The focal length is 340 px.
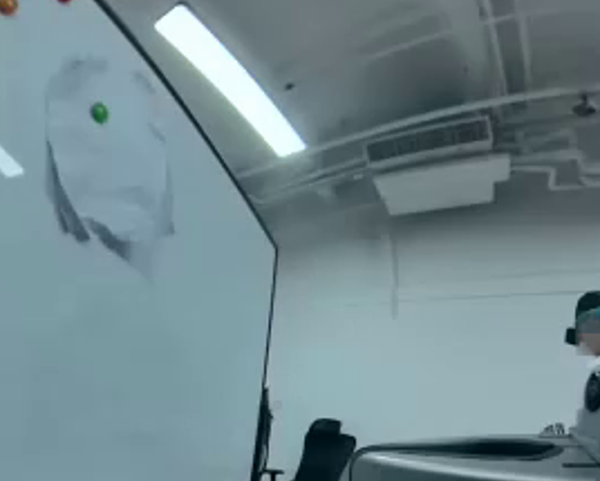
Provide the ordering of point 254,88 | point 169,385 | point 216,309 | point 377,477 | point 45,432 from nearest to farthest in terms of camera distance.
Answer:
point 377,477, point 45,432, point 169,385, point 216,309, point 254,88

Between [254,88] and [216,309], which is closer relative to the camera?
[216,309]

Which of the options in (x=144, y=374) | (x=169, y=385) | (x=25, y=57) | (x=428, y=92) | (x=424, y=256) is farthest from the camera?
(x=424, y=256)

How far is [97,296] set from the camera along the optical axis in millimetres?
401

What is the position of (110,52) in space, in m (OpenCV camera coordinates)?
(-0.273, -0.326, 0.490)

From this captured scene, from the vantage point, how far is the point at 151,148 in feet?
1.690

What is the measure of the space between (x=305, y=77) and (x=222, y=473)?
2.416m

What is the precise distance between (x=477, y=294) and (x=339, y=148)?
4.717 ft

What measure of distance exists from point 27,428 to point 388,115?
2.787 metres

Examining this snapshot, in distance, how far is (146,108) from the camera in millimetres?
533

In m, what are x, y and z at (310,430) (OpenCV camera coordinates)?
(0.149, 1.375, 2.314)

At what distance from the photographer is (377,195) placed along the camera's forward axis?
3132mm

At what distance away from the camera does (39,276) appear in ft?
1.019

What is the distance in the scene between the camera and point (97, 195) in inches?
16.42

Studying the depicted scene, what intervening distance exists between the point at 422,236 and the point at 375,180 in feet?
2.146

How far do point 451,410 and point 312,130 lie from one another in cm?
226.9

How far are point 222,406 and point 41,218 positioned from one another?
62.4 centimetres

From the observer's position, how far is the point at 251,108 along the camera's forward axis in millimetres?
2044

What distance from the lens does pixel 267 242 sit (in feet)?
3.914

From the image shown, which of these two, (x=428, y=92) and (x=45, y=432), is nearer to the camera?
(x=45, y=432)

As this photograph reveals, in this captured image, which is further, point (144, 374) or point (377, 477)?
point (144, 374)

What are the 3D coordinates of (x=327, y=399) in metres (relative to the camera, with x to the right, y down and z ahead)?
(0.269, 1.182, 2.481)

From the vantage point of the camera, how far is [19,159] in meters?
0.307
